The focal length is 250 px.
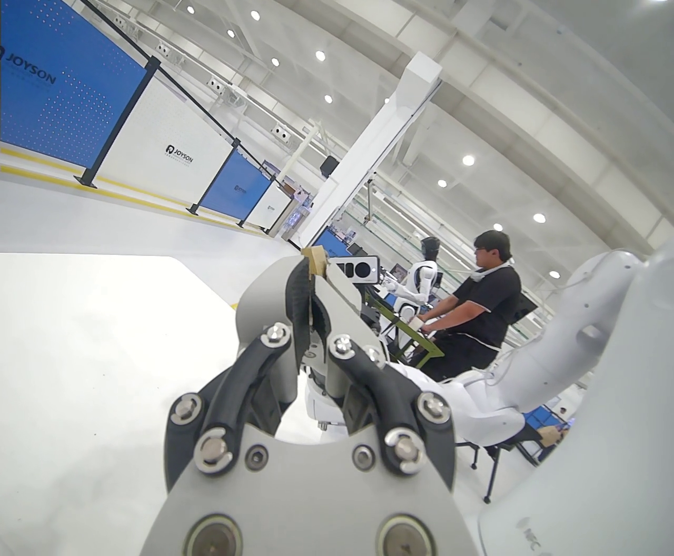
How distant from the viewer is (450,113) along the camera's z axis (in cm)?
384.0

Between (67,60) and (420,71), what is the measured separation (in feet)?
11.784

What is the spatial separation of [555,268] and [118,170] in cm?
739.0

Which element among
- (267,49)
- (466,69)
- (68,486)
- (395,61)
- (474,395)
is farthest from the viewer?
(267,49)

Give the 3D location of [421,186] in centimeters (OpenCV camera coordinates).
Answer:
(248.3, -228.7, 601.8)

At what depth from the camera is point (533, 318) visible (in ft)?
17.650

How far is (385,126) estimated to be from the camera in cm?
380.9

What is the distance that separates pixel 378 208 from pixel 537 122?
12.100 ft

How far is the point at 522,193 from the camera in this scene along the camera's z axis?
13.447ft

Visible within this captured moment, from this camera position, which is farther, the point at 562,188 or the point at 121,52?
the point at 562,188

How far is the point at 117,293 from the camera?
1.493 ft

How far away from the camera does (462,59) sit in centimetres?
296.6

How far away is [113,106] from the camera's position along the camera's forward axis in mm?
1796

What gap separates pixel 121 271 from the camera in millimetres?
509

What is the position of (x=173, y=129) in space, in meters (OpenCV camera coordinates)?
(-1.425, -1.478, 2.381)

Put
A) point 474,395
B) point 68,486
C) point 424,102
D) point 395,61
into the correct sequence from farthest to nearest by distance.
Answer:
point 395,61 → point 424,102 → point 474,395 → point 68,486

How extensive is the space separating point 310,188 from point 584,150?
198.47 inches

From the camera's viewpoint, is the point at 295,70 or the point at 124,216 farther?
the point at 295,70

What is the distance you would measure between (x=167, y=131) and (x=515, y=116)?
4.004m

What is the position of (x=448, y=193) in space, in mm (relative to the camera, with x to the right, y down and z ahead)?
(2939, -1970, 5598)

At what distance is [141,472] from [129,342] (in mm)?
201

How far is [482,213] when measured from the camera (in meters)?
5.337

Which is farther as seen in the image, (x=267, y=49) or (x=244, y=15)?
(x=267, y=49)
